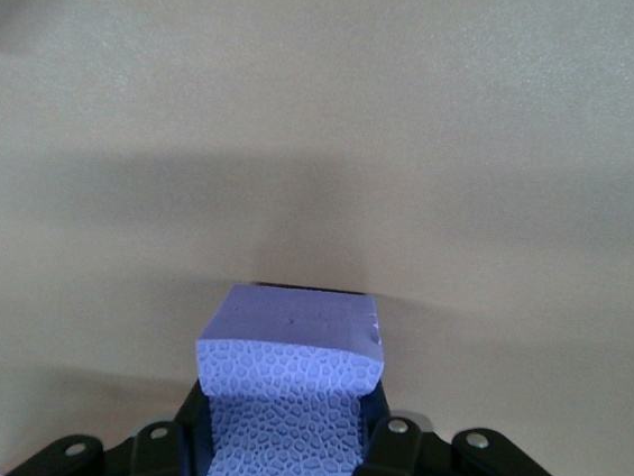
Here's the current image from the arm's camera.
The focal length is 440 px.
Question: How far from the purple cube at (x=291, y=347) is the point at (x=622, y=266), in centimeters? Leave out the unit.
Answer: 14.2

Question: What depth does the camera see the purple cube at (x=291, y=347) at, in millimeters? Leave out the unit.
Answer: 136

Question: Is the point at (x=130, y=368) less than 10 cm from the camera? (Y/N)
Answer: N

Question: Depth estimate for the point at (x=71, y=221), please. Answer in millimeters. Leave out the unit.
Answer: 200

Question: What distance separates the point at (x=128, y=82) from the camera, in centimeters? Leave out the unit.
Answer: 18.1

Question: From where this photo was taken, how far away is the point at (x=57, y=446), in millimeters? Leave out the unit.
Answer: 106

